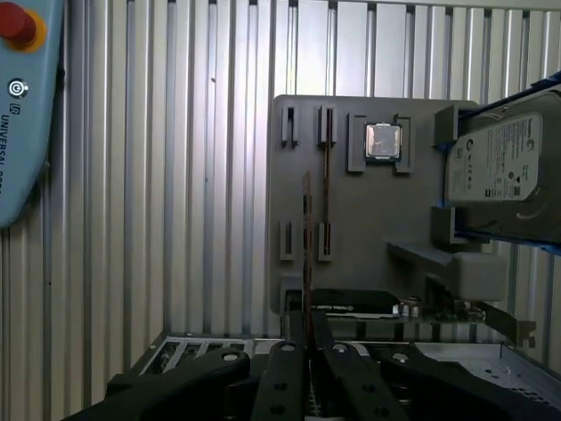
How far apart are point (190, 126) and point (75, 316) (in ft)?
0.725

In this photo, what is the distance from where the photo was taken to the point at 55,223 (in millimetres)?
344

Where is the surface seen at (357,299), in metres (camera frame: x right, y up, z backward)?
(0.064, -0.073, -0.289)

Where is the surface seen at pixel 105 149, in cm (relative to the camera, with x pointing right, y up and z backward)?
(-17.2, 5.9, -34.4)

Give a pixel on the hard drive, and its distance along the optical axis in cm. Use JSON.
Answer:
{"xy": [499, 166], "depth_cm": 26.6}

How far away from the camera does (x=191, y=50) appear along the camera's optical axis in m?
0.345

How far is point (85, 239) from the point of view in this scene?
0.345m

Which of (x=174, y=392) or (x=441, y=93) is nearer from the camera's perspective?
(x=174, y=392)

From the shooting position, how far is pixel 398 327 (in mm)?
360

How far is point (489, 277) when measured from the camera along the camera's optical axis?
21.2cm

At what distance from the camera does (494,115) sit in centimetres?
27.5

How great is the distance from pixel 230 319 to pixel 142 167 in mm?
175

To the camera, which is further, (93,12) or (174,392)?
(93,12)

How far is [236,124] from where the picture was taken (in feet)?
1.139

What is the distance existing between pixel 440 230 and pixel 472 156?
0.075 m

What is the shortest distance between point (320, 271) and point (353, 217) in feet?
0.203

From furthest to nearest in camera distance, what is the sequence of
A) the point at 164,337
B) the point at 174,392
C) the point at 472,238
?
the point at 164,337 → the point at 472,238 → the point at 174,392

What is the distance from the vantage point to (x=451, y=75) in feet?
1.156
